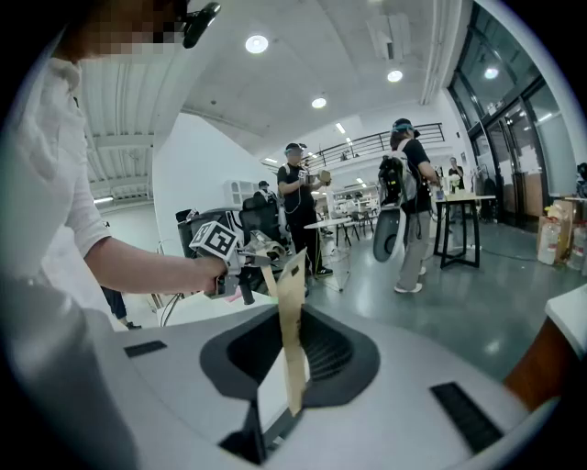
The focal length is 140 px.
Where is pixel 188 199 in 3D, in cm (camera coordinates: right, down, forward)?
(-200.0, -67.3, 213.6)

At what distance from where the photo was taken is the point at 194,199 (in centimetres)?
225.0

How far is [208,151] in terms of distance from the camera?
249.7 cm

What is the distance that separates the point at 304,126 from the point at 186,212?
6437 millimetres

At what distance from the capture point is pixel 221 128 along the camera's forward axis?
522.4cm

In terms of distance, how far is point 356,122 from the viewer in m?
5.092

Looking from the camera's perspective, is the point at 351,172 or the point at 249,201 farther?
the point at 351,172

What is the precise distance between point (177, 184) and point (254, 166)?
223.2 cm

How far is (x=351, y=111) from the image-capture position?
4387 millimetres

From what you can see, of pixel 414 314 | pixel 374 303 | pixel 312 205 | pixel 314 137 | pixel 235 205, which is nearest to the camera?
pixel 414 314

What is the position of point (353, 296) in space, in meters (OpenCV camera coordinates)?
(0.521, 0.558, 1.156)

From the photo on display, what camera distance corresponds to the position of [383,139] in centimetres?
432.5

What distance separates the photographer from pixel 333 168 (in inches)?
218.30

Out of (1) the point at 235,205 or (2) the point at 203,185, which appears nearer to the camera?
(2) the point at 203,185

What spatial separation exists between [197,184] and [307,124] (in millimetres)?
5804

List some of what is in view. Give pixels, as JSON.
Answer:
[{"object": "tan paper strip", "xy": [292, 341]}]

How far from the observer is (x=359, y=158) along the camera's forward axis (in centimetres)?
485.7

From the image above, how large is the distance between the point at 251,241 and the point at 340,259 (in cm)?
135.6
